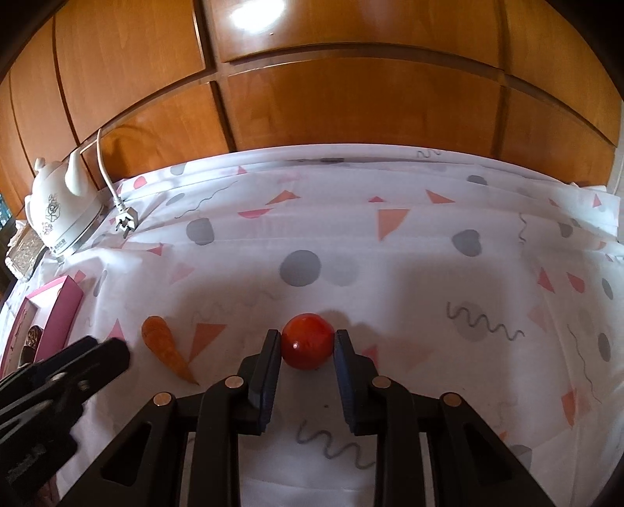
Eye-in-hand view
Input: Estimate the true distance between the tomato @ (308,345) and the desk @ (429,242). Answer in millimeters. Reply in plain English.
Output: Taking depth into account, the tomato @ (308,345) and the desk @ (429,242) are 128 mm apart.
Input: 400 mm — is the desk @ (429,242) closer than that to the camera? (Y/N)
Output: Y.
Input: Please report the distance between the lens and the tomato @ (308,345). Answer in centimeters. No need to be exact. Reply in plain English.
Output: The tomato @ (308,345) lies at roughly 11 cm from the camera.
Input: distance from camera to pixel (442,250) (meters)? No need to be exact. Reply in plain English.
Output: From the lens, pixel (442,250) is about 0.17 m away.
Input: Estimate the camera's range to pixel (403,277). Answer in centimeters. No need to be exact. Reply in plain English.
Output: The estimated depth of pixel (403,277) from the camera is 16 cm.
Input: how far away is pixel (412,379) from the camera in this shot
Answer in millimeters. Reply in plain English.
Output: The depth of pixel (412,379) is 114 mm.
